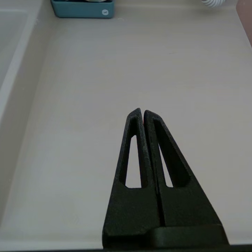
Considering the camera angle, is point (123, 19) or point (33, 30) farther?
point (123, 19)

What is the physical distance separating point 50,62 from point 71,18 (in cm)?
13.0

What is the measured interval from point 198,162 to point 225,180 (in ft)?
0.132

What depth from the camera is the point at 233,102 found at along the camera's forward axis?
35.5 centimetres

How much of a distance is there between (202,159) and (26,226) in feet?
0.766

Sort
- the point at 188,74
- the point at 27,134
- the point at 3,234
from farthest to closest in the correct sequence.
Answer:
the point at 188,74 → the point at 27,134 → the point at 3,234

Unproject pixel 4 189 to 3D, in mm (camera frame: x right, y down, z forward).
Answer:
(-144, 75, 266)

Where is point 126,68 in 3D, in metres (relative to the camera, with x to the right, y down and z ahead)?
(0.000, -0.101, 0.394)

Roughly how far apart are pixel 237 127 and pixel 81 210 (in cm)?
24.8

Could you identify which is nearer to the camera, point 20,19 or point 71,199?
point 71,199

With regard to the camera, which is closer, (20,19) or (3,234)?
(3,234)

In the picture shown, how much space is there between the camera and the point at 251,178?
0.950ft

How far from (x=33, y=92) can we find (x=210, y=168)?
11.17 inches

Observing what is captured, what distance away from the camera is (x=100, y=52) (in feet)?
1.364

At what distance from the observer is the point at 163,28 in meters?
0.456

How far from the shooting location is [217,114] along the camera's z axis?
343 mm

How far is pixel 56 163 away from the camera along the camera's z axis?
0.981ft

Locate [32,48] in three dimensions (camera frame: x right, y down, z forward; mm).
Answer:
(-141, -117, 341)

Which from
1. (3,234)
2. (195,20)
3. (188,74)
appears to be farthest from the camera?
(195,20)

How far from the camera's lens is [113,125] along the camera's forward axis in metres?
0.331

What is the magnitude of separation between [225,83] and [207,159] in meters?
0.149

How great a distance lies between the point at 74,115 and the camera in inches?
13.36

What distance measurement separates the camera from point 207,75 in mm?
385
